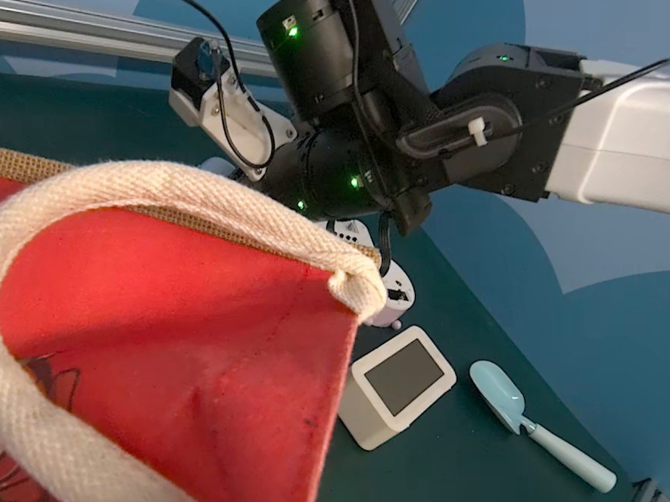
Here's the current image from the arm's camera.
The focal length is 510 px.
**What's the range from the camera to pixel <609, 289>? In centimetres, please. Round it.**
About 68 centimetres.

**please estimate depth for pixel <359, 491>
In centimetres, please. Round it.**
About 43 centimetres.

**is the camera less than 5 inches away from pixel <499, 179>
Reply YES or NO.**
NO.

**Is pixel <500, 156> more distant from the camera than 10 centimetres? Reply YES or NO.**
YES.

